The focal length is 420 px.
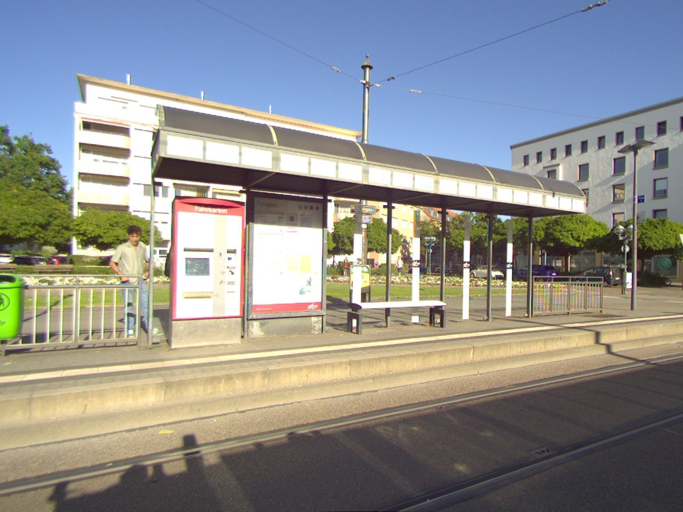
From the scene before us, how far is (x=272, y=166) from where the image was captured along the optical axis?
5.35 metres

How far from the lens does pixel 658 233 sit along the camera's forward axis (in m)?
32.7

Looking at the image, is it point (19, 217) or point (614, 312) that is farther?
point (19, 217)

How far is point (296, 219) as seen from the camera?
6.89 m

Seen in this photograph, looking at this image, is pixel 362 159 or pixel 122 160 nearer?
pixel 362 159

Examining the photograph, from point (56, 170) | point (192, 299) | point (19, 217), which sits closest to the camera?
point (192, 299)

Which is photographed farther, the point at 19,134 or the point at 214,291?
the point at 19,134

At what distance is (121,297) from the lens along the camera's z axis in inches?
224

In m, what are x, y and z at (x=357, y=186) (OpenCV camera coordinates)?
(0.30, -1.18, 7.41)

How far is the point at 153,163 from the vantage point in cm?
585

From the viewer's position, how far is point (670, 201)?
133 ft

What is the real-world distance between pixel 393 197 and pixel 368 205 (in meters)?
6.37

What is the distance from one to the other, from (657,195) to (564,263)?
1186 cm

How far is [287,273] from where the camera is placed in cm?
687

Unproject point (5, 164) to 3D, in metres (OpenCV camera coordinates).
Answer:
(-46.58, -12.32, 62.00)

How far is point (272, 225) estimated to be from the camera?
665 cm

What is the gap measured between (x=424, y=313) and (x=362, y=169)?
466cm

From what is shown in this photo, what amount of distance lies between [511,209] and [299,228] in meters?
5.14

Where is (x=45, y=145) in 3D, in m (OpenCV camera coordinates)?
(-45.02, -16.22, 67.44)

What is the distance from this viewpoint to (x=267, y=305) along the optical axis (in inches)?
263

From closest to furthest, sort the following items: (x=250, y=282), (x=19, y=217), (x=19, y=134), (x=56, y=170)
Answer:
(x=250, y=282), (x=19, y=217), (x=19, y=134), (x=56, y=170)

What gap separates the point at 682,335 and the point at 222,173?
9.53 m

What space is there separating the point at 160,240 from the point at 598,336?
24.6 ft
